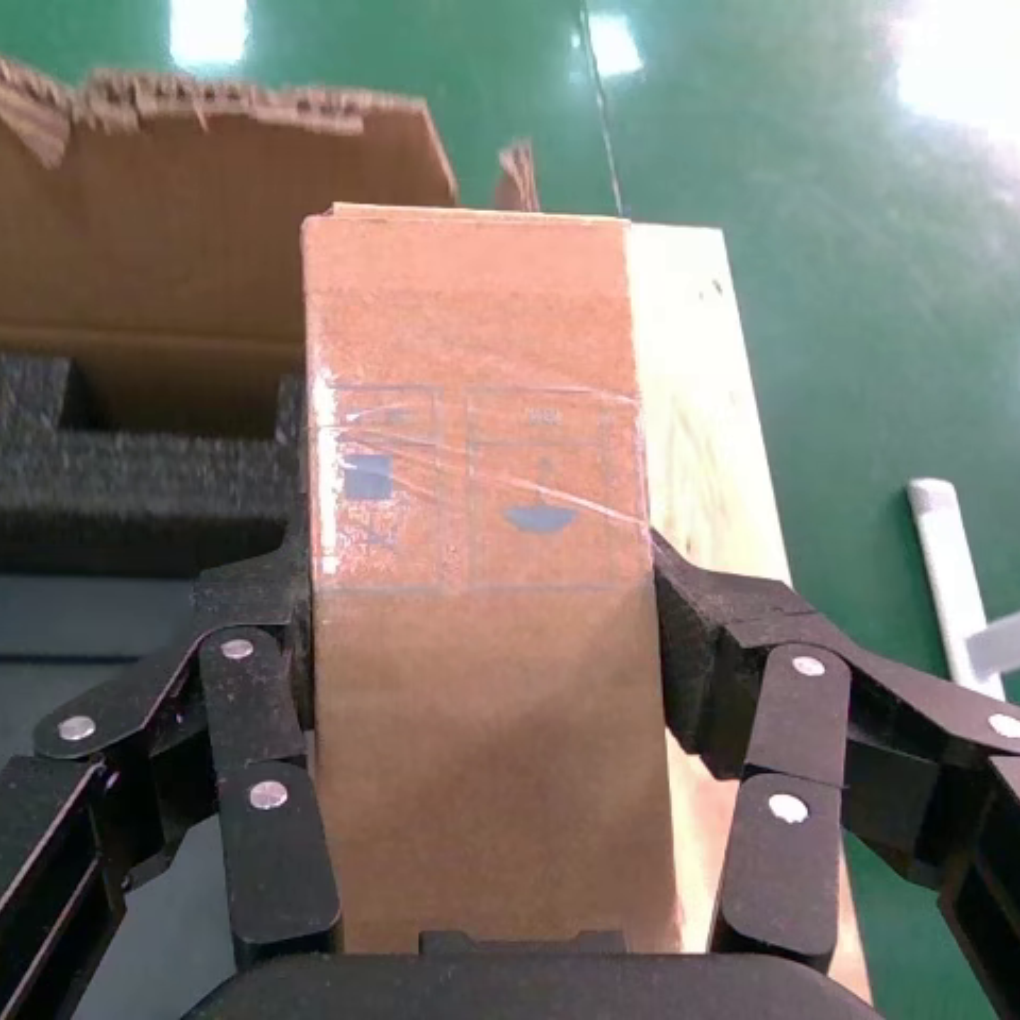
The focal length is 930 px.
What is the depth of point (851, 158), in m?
1.519
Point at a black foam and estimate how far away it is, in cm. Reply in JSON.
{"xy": [7, 494], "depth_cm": 38.8}
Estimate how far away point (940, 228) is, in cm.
149.9
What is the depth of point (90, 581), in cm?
45.3
